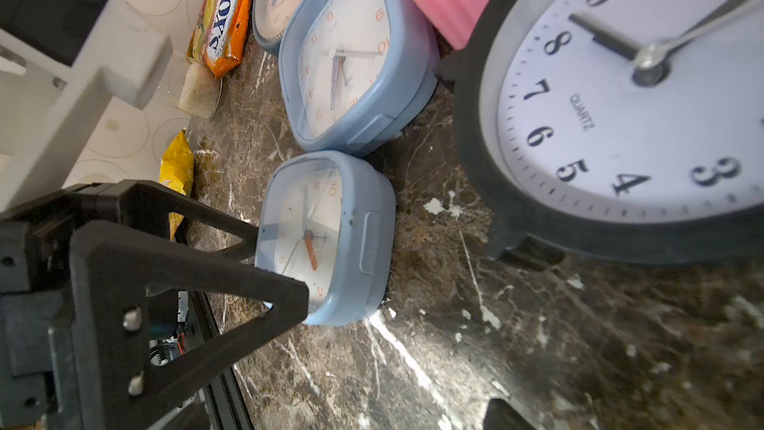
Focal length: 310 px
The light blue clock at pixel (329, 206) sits 104 millimeters from the gripper's fingertips.
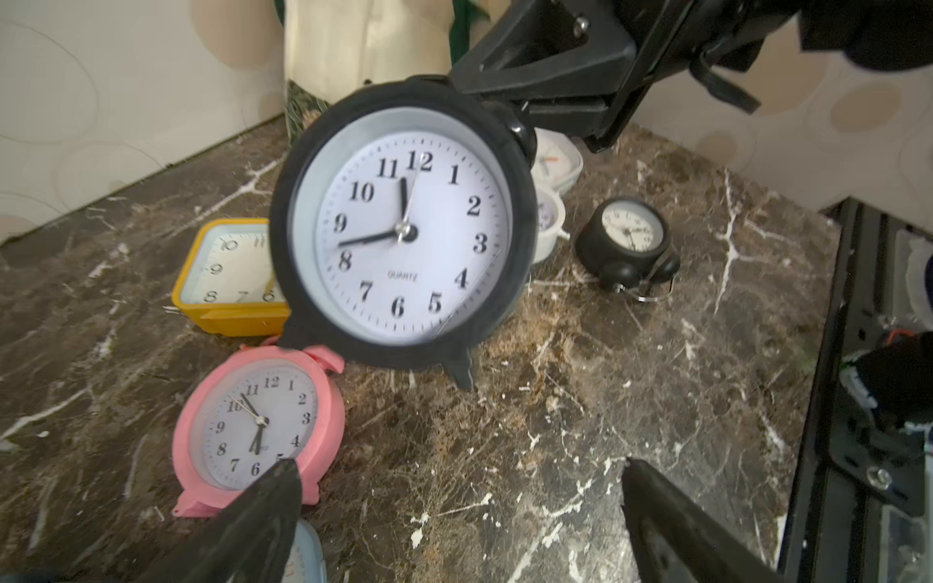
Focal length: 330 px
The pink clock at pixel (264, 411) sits 217 millimeters from the gripper's fingertips.
